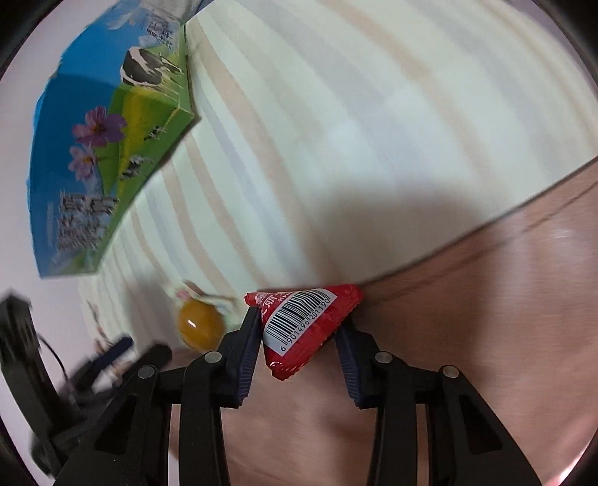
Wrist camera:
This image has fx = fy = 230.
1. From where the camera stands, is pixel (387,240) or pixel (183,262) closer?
pixel (387,240)
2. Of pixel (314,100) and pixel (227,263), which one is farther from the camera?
pixel (227,263)
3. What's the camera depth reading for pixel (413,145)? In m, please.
about 0.089 m
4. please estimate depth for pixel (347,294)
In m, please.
about 0.105 m
